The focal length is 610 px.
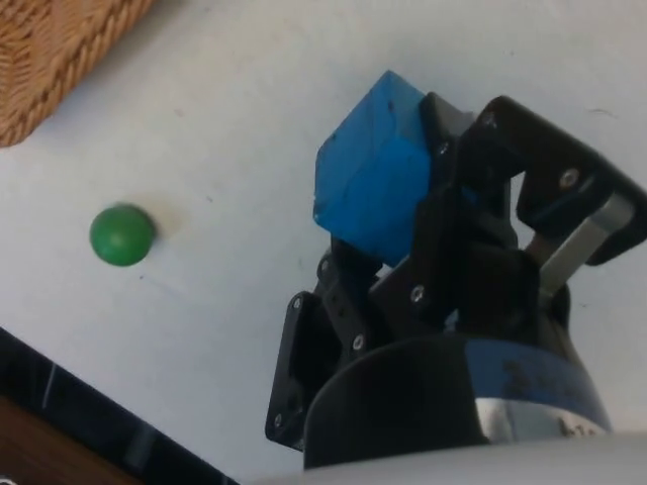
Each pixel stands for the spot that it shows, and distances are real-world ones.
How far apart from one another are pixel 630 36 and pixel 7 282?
505 millimetres

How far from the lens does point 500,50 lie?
0.338 meters

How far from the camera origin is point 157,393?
0.623 metres

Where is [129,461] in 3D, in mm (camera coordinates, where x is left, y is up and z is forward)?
(270, -287, 855)

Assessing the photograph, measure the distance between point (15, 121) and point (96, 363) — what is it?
1.042ft

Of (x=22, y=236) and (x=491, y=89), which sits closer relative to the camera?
(x=491, y=89)

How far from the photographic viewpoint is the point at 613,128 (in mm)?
359

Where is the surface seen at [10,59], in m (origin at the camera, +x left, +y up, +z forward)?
(0.187, 0.116, 0.368)

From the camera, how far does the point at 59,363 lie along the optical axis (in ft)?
2.010

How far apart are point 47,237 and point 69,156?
9.2cm

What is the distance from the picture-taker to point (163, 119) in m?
0.401

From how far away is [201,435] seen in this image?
0.667 meters

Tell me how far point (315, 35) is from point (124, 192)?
190mm

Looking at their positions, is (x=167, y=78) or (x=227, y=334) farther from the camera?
(x=227, y=334)

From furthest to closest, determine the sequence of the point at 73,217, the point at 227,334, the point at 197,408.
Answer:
the point at 197,408
the point at 227,334
the point at 73,217

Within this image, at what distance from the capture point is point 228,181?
42.7 centimetres

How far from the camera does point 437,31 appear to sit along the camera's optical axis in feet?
1.102

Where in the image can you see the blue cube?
(371, 171)
